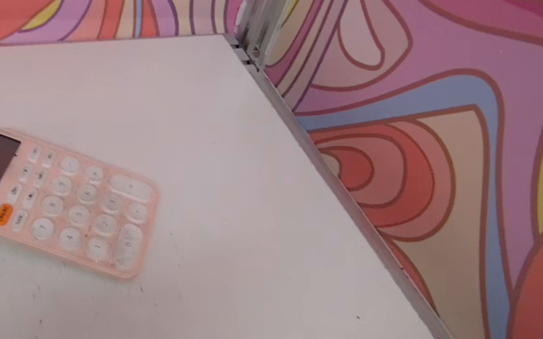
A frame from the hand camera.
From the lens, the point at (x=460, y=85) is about 0.415 metres away.
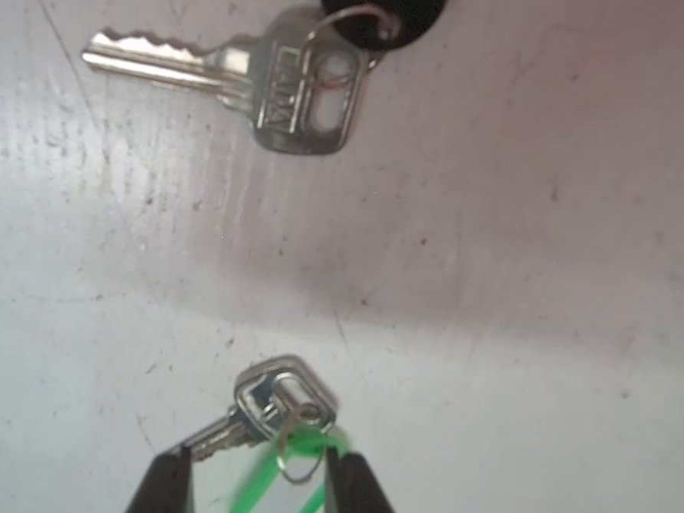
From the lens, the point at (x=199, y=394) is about 0.136 metres away.
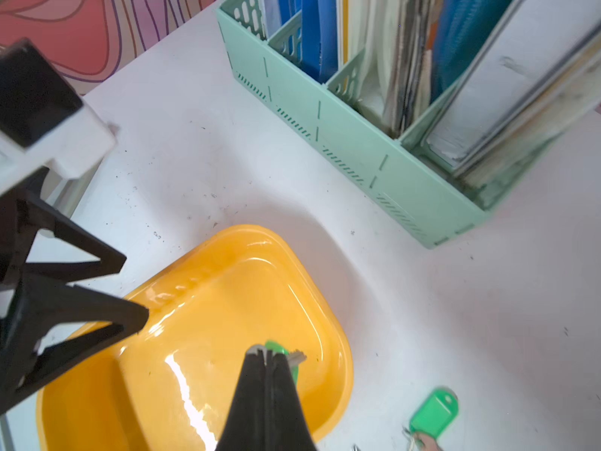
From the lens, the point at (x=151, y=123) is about 0.338 metres away.
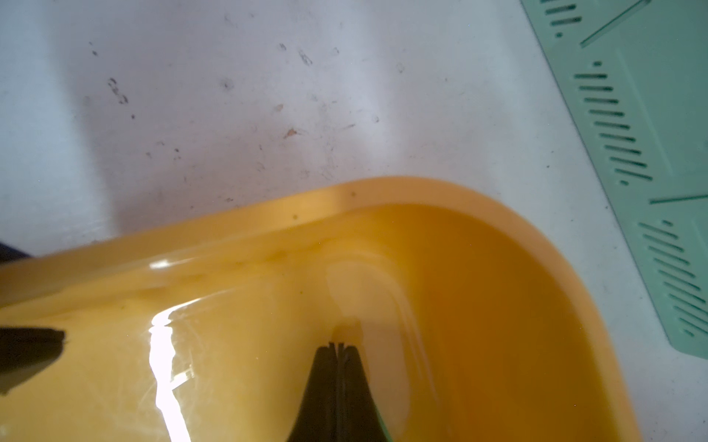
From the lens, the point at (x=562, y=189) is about 0.135 metres away.
